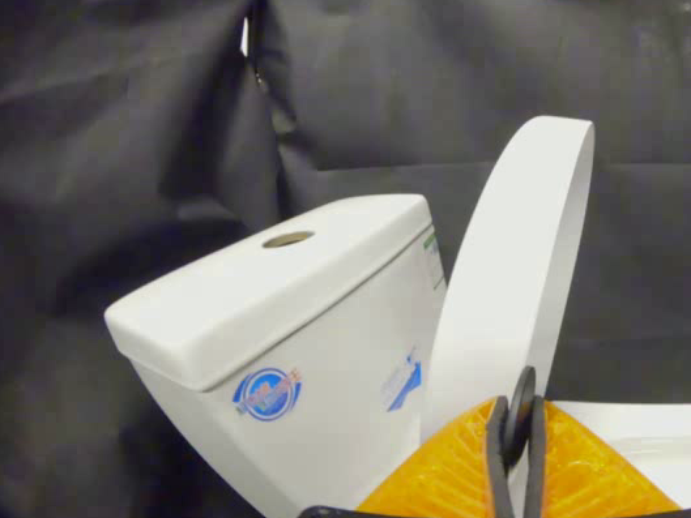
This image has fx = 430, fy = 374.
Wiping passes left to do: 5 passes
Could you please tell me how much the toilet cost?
The photo can't show that.
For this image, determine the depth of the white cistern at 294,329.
Close to 272mm.
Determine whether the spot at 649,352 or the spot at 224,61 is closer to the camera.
The spot at 224,61 is in front.
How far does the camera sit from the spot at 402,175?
The depth is 634mm.
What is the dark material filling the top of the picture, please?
Wrinkled dark sheeting
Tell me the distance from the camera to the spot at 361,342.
I'd estimate 335mm.
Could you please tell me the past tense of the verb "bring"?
Brought
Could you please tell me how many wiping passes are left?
5 passes
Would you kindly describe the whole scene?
A white toilet stands in front of wrinkled dark sheeting, with stickers on the front of its tank. Orange gripper fingers with dark parts reach in from the bottom of the view.
